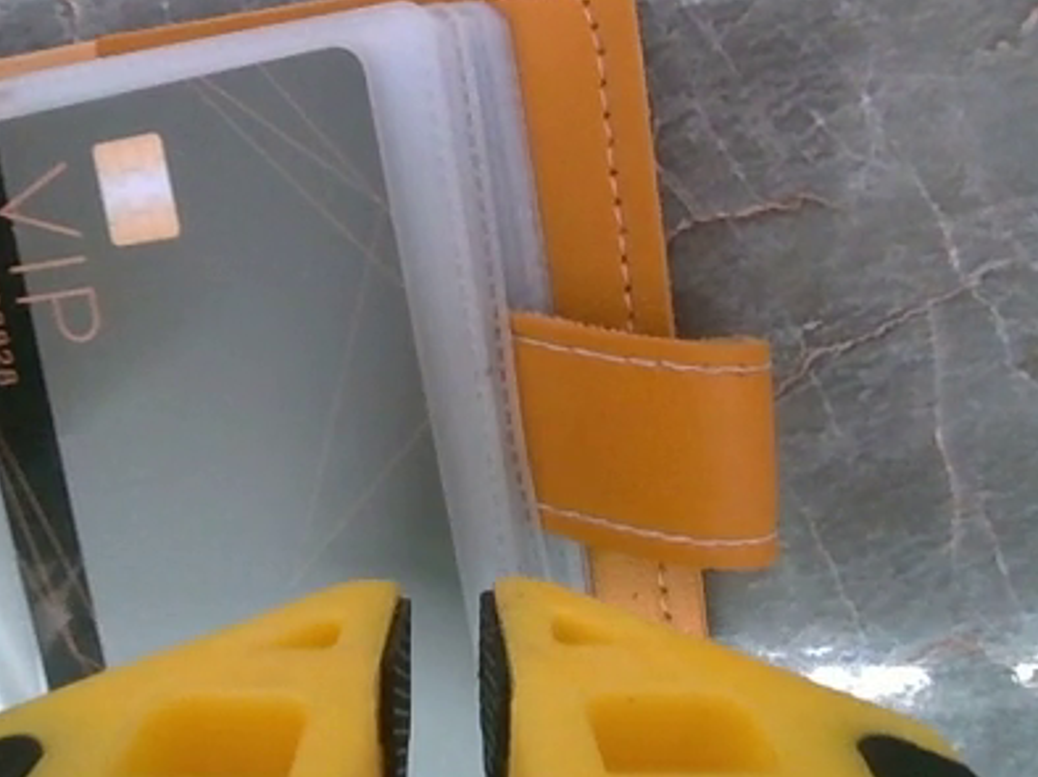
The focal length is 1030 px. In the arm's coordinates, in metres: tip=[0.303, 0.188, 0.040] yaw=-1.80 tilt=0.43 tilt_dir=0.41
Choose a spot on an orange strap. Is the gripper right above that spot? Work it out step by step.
Orange strap: at (644, 443)
Spot straight below the gripper: (470, 581)
Offset right in the picture ≈ 0.016 m
Offset up in the picture ≈ 0.015 m
Picture right, in the arm's axes = (cos(yaw), sin(yaw)) = (cos(-1.80), sin(-1.80)) = (-0.227, -0.974)
Picture up, in the arm's axes = (-sin(yaw), cos(yaw)) = (0.974, -0.227)
Move = offset right × picture right + offset up × picture up = 0.016 × (-0.227, -0.974) + 0.015 × (0.974, -0.227) = (0.011, -0.019) m
Goal = tip + move = (0.303, 0.188) + (0.011, -0.019) = (0.314, 0.169) m
Distance to move = √(0.011² + (-0.019)²) = 0.022 m
Lined up (within 0.02 m)? 0.022 ≥ 0.02, so no
